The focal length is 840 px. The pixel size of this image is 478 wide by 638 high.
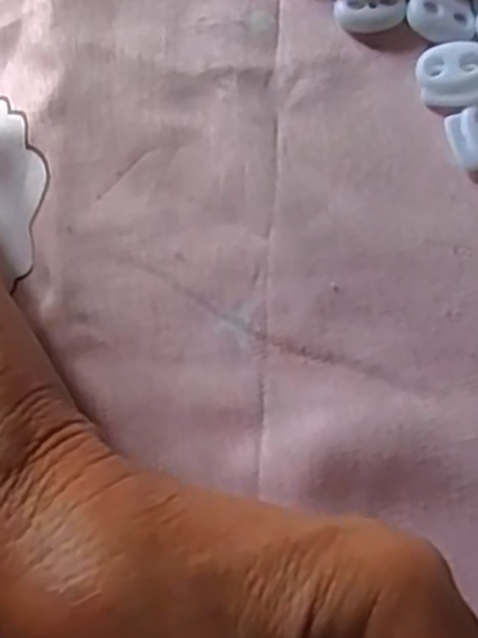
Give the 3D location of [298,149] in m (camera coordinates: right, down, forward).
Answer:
(0.018, -0.050, 0.245)

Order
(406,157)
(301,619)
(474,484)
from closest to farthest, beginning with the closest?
1. (301,619)
2. (474,484)
3. (406,157)

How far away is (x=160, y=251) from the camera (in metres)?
0.235

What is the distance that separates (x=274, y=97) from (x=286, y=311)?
0.220ft

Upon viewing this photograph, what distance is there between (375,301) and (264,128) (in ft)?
0.198

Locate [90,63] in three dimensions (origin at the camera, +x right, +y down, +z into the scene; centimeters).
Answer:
(-4.5, -7.8, 24.9)

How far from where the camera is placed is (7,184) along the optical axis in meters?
0.252

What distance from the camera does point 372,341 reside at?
230mm

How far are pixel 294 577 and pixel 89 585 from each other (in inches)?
1.44

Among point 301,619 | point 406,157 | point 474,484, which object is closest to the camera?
point 301,619

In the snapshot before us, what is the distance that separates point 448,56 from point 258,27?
2.31 inches

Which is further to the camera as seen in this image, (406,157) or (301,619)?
(406,157)

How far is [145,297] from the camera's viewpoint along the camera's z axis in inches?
9.12

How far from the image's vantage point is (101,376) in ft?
0.735

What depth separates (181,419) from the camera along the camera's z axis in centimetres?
22.3

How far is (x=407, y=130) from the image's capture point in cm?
24.8

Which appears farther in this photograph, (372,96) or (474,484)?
(372,96)

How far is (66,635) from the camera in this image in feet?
0.472

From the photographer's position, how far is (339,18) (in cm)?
25.6

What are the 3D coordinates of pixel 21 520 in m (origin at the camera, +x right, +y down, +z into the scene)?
(-0.040, 0.036, 0.155)

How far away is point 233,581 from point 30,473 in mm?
43

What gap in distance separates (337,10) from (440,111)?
4.6 cm

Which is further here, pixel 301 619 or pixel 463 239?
pixel 463 239
